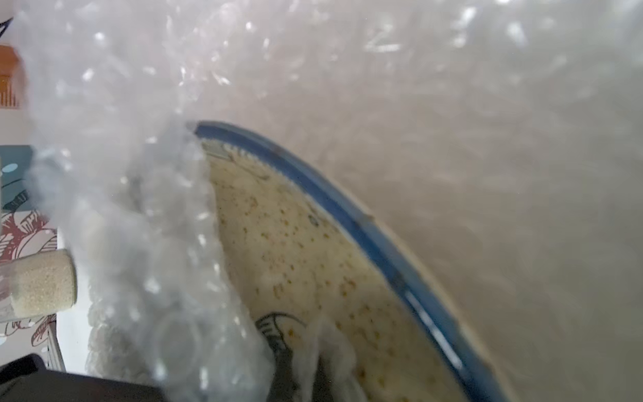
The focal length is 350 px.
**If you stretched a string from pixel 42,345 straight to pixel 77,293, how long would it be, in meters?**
0.265 m

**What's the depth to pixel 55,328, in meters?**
0.509 m

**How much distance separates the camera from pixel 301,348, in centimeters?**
8.9 cm

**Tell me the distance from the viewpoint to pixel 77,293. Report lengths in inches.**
14.7 in

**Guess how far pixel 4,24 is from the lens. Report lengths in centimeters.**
35.7 cm

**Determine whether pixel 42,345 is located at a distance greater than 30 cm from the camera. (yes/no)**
yes

